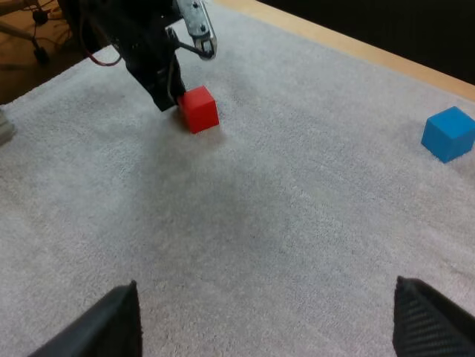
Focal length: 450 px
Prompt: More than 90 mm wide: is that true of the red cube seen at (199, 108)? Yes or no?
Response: no

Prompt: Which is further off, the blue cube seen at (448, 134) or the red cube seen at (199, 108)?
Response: I'd go with the red cube.

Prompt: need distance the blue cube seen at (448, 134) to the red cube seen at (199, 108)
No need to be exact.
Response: Just about 0.29 m.

